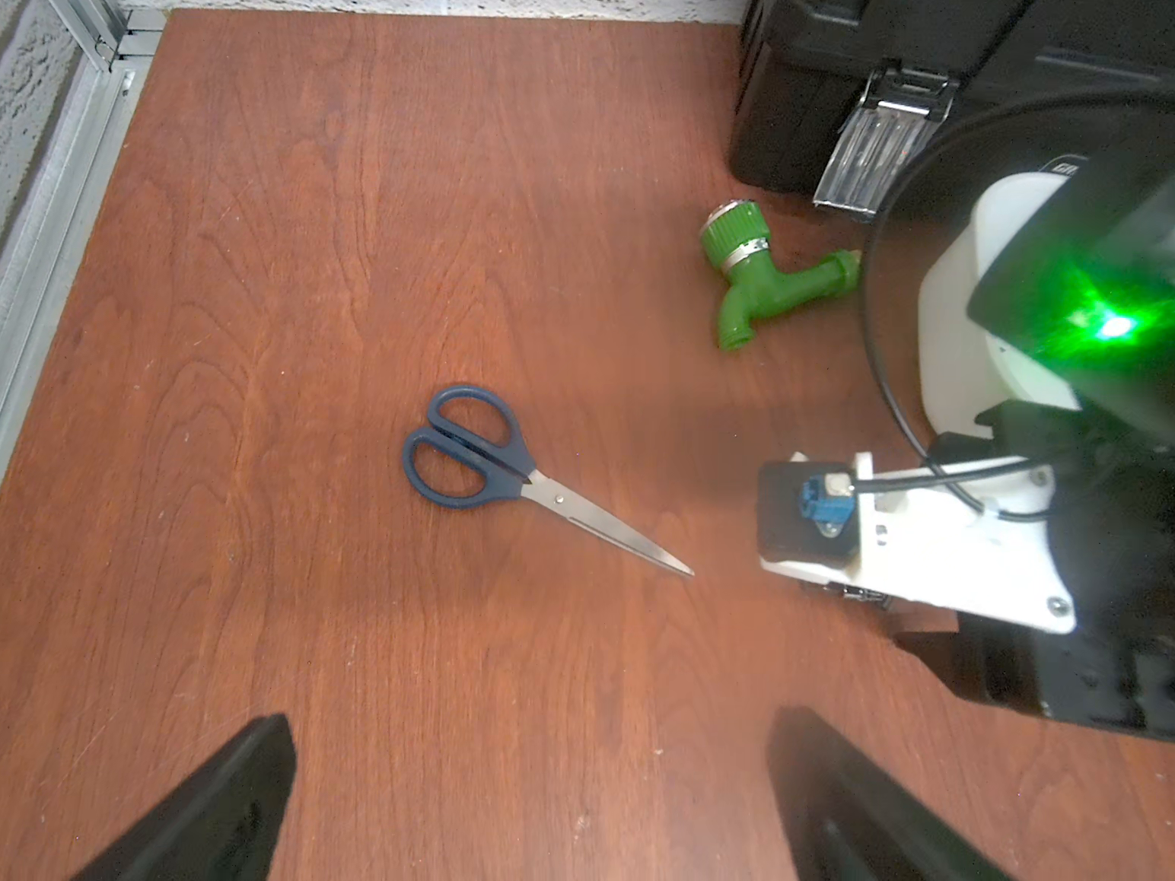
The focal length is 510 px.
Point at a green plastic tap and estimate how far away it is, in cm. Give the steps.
Location: (768, 289)
Edge pixels: (739, 200), (793, 307)
Size in pixels = sqrt((793 - 739)^2 + (307 - 200)^2) = 120 px
Physical size ≈ 7.0 cm
Depth = focal length * physical size / size in pixels = 510 * 7.0 / 120 = 29.8 cm
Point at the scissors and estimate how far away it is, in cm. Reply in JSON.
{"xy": [504, 464], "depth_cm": 28.2}
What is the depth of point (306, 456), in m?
0.287
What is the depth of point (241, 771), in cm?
7.7
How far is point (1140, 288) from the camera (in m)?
0.115
